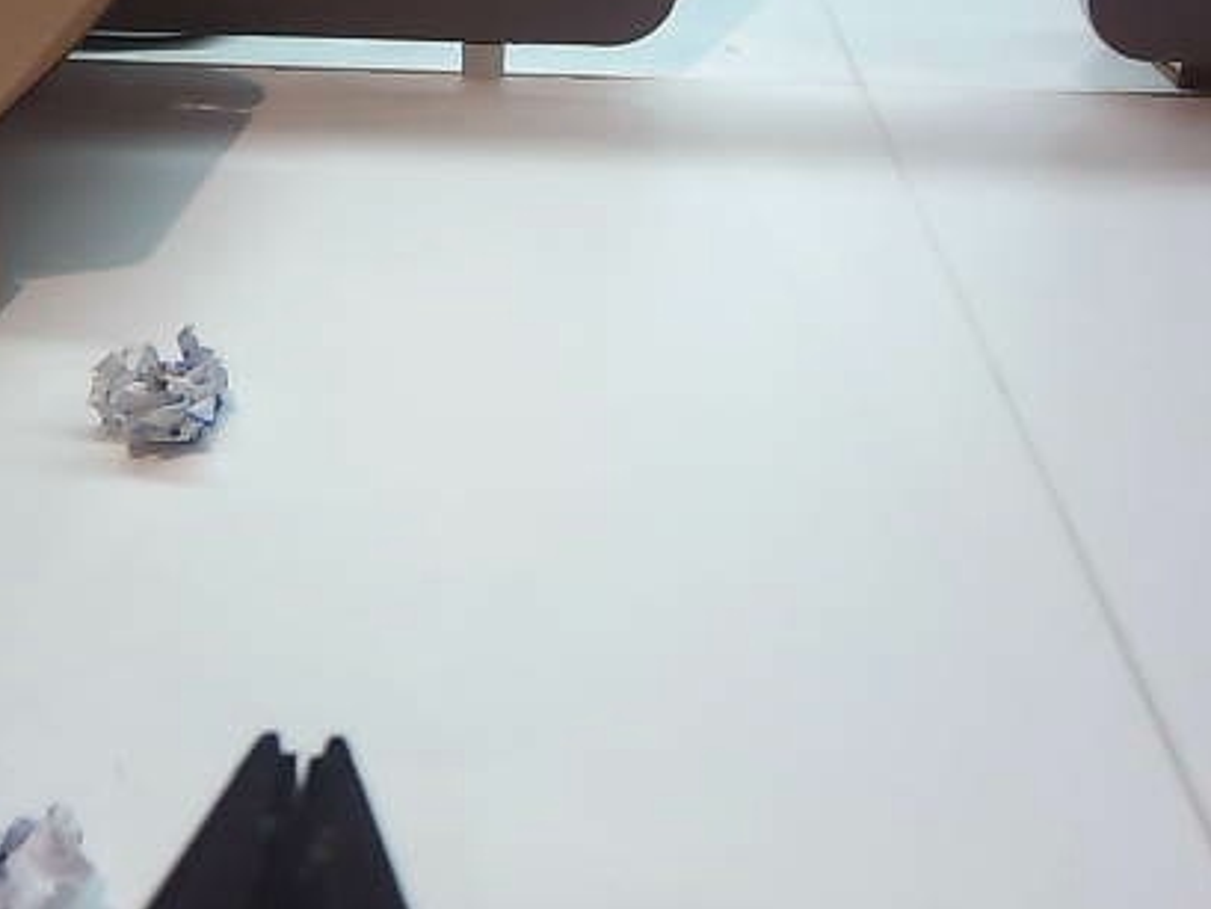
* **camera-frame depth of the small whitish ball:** 0.41 m
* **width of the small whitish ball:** 0.04 m
